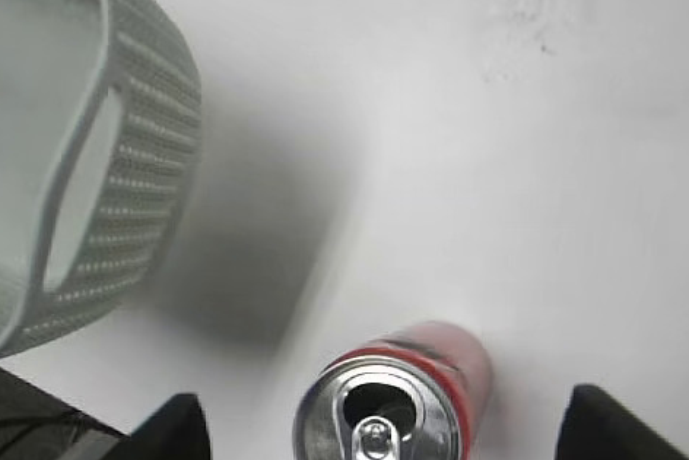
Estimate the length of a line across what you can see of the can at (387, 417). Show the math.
Actual span ≈ 5.7 cm
Edge pixels: (308, 392), (472, 444)
Span in pixels = √((472 - 308)² + (444 - 392)²) = 172 px
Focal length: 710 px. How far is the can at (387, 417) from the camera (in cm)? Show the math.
Depth = focal length · actual span / span in pixels = 710 · 5.7 / 172 = 23.5 cm
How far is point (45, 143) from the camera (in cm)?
35.6
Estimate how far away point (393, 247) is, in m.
0.373
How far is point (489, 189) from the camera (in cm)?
36.1
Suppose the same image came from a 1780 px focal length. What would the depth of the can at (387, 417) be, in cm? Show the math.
Depth = focal length · actual span / span in pixels = 1780 · 5.7 / 172 = 59.0 cm
